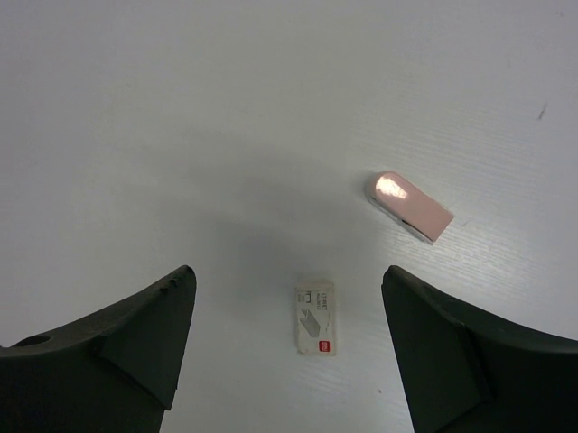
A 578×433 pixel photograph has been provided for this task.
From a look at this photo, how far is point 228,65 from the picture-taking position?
29.5 centimetres

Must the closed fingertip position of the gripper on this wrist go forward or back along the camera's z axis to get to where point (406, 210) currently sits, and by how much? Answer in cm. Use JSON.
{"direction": "forward", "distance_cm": 9.4}

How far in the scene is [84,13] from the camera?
1.030 feet

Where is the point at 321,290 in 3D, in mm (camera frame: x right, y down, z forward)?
(22, 55, 272)

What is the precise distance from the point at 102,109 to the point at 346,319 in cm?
27.8

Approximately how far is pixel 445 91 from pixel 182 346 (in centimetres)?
25.6

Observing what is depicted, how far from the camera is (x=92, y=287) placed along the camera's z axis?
0.32 m

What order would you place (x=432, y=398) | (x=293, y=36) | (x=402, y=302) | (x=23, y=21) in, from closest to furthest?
(x=432, y=398), (x=402, y=302), (x=293, y=36), (x=23, y=21)

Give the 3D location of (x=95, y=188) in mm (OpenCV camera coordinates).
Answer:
(-177, -27, 315)

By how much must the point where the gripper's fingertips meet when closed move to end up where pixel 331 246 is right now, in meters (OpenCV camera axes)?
(0.033, -0.001, 0.136)

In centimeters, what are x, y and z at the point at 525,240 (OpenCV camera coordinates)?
(17.3, 1.6, 26.3)

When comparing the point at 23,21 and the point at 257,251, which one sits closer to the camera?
the point at 257,251

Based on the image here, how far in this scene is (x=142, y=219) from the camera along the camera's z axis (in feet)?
1.01

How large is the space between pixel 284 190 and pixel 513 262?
183 millimetres

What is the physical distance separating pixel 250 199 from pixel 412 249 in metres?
0.14

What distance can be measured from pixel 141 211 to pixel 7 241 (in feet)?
0.46

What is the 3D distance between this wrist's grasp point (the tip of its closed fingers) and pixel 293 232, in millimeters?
141

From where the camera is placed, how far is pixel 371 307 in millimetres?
280

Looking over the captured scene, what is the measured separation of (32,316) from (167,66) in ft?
0.85

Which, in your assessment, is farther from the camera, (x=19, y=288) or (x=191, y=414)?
(x=19, y=288)

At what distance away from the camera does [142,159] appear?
12.11 inches

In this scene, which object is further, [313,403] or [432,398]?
[313,403]

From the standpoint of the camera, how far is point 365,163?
28.0 centimetres

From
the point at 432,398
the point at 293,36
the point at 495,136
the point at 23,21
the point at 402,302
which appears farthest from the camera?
the point at 23,21

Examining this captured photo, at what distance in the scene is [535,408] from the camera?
59mm

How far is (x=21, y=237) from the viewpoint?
0.33m

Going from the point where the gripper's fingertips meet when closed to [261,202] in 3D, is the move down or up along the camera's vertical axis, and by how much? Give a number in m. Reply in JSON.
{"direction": "up", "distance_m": 0.037}
